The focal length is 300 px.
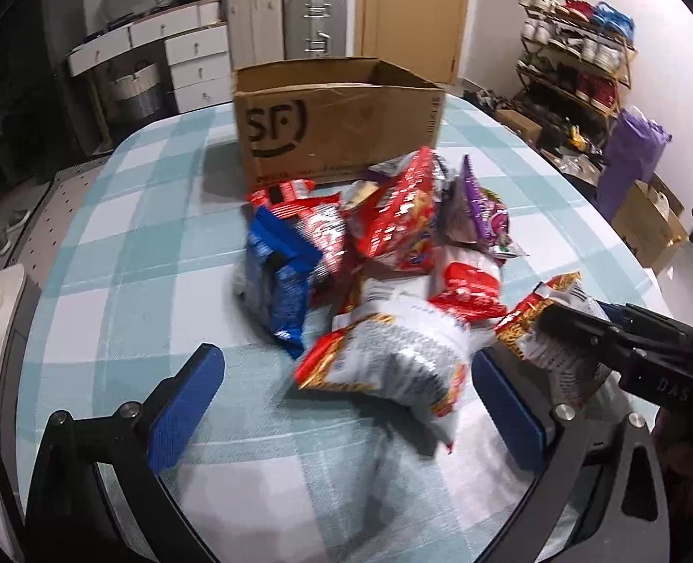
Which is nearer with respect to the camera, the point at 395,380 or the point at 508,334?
the point at 395,380

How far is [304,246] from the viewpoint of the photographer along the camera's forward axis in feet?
0.521

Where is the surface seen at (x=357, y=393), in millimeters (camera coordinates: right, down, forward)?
(7, 68, 172)

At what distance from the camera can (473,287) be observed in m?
0.191

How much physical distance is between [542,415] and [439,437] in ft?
0.276

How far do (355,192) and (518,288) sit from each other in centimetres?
16.9

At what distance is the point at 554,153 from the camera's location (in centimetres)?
88.6

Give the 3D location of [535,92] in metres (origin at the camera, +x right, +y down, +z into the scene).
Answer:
(1.156, -1.126, 1.262)

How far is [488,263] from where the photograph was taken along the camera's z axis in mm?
208

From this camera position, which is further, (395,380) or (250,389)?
(250,389)

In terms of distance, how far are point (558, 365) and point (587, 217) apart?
276 mm

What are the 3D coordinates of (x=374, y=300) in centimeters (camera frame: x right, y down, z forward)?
(1.5, 1.0, 16.1)

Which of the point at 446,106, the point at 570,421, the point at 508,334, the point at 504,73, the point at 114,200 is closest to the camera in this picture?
the point at 570,421

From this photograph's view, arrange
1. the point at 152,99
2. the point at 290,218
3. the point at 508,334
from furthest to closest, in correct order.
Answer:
1. the point at 152,99
2. the point at 290,218
3. the point at 508,334

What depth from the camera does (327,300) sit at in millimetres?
211

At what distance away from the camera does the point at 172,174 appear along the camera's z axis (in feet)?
1.022

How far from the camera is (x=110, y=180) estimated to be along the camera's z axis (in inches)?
12.31

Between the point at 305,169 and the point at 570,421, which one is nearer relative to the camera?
the point at 570,421

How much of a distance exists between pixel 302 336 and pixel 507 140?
45.0cm

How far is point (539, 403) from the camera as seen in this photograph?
7.1 cm

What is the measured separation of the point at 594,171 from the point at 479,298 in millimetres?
1110

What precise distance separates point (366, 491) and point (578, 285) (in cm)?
17.6

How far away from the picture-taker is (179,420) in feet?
0.240
